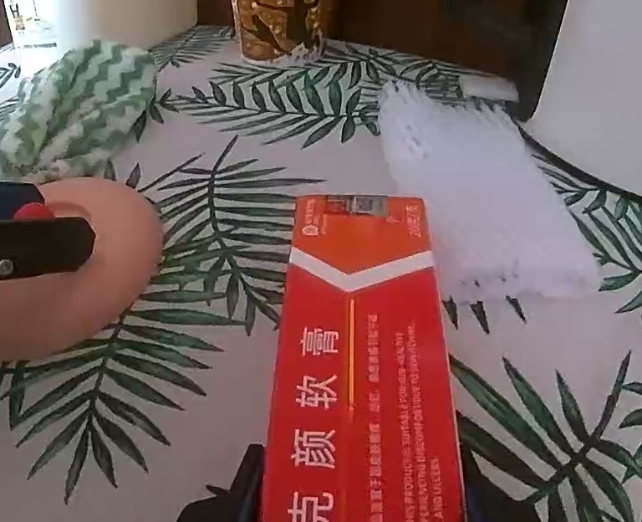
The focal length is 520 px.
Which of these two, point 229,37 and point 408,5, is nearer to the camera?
point 408,5

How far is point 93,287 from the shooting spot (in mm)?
168

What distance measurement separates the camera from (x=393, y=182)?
0.754ft

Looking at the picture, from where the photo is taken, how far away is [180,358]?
0.515 feet

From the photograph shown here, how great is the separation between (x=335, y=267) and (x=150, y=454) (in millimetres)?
74

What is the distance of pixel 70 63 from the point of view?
246 mm

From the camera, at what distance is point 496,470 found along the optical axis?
0.13m

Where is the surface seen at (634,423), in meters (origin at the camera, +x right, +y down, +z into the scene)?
(0.101, 0.049, 0.137)

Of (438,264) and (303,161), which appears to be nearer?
(438,264)

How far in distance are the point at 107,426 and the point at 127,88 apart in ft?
0.66

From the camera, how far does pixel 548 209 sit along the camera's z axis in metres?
0.20

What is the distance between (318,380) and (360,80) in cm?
24.9

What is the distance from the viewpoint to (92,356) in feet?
0.51

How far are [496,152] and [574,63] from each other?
0.07m

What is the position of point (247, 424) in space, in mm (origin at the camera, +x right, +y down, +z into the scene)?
(-21, 46, 140)

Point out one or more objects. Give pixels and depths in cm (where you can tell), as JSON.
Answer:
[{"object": "red box", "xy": [367, 447], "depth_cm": 10.4}, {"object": "foam net", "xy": [476, 203]}]

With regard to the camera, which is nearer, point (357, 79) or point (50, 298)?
point (50, 298)

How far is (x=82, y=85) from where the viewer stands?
24.6cm
